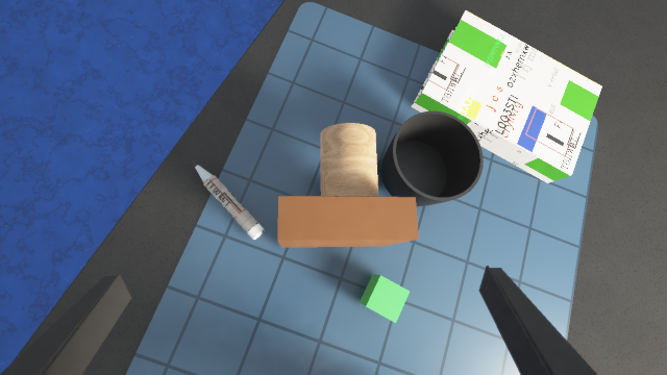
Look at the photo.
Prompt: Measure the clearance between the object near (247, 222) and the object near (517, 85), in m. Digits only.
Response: 0.207

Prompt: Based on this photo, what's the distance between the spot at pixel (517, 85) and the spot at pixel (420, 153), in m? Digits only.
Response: 0.127

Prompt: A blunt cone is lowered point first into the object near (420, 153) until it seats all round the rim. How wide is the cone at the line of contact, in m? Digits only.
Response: 0.078

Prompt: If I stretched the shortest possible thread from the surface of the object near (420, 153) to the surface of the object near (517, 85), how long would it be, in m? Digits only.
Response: 0.027

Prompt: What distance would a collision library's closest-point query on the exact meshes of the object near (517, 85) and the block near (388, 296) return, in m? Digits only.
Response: 0.182

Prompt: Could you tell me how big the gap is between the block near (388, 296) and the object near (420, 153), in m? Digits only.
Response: 0.075

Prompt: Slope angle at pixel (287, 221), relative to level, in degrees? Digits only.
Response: 0

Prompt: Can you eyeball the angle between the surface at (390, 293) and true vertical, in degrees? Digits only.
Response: 90

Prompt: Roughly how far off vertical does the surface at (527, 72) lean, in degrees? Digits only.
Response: 90

